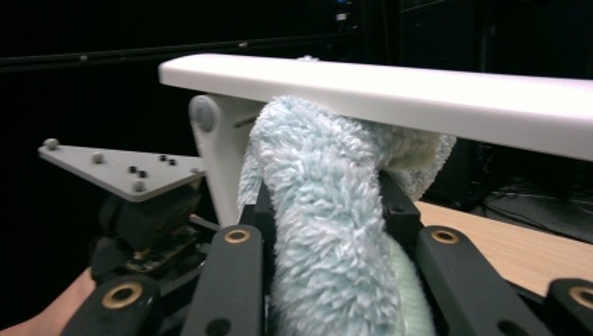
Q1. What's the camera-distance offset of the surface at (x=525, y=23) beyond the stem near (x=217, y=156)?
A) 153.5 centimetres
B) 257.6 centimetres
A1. A) 153.5 centimetres

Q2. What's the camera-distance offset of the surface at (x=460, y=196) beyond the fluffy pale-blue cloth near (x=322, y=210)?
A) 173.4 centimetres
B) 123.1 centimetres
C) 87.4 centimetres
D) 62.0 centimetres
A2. A) 173.4 centimetres

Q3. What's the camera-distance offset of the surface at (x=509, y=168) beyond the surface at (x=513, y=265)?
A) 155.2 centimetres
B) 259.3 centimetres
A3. A) 155.2 centimetres

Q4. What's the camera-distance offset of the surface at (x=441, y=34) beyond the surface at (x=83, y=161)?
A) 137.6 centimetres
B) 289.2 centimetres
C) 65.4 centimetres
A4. A) 137.6 centimetres

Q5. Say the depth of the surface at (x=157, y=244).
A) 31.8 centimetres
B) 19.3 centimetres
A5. B) 19.3 centimetres

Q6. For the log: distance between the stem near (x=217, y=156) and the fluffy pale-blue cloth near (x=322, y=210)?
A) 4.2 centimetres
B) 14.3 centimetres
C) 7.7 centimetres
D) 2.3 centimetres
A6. C) 7.7 centimetres

